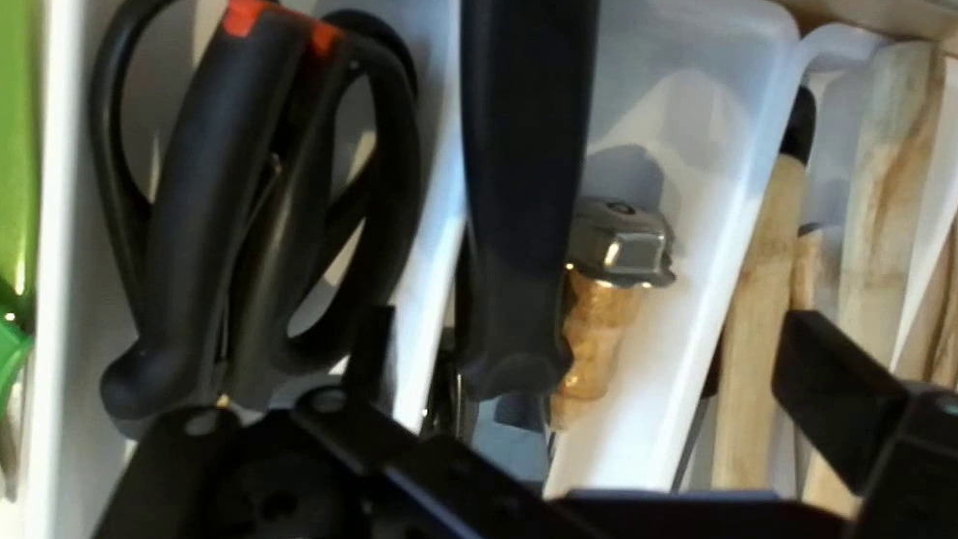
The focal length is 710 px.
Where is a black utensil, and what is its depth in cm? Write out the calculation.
Pixel: (531, 145)
Edge pixels: (463, 149), (584, 154)
Apparent size = sqrt((584 - 463)**2 + (154 - 149)**2) = 121 px
True size ~ 2.9 cm
Depth = focal length * true size / apparent size = 710 * 2.9 / 121 = 17.0 cm
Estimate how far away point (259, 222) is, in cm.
16.6
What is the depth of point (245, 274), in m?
0.17
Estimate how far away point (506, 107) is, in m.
0.16
